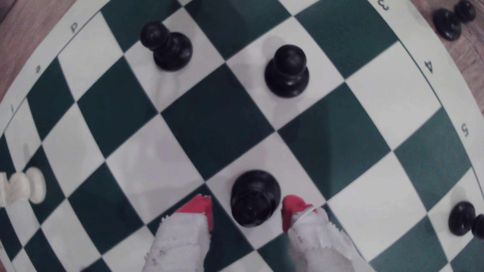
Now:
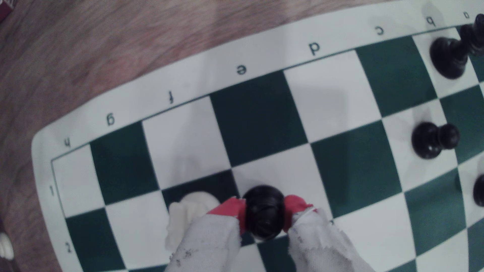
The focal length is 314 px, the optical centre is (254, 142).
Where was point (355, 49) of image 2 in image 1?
[101, 11]
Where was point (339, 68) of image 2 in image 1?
[90, 33]
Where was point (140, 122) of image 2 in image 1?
[3, 133]
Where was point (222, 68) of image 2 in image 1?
[30, 74]
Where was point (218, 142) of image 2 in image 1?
[33, 127]
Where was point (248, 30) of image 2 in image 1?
[42, 40]
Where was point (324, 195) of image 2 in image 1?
[92, 139]
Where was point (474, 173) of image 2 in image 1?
[259, 60]
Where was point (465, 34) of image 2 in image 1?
out of view
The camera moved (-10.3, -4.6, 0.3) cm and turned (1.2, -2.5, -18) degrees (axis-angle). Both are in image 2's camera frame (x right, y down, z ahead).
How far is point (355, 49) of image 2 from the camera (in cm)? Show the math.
Same point in image 1: (101, 11)
Lens distortion: too large to triangulate
Estimated depth ≈ 14.0 cm
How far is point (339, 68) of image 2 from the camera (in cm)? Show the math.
Same point in image 1: (90, 33)
Lens distortion: too large to triangulate
Estimated depth ≈ 14.1 cm
